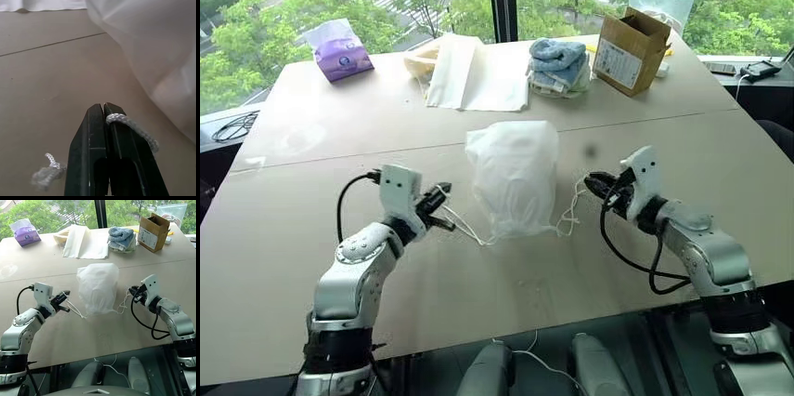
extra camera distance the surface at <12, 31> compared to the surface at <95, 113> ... 11.9cm
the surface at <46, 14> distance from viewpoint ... 23.9cm
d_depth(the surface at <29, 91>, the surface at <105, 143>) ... 7.7cm
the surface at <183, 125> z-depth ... 13.2cm
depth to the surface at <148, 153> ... 6.2cm
